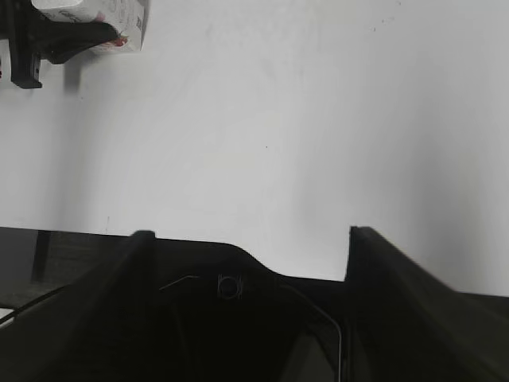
<question>What is the distance that the fingertips are from the bottle near column 119, row 15? Roughly is fine.</question>
<answer>Approximately 0.32 metres.</answer>
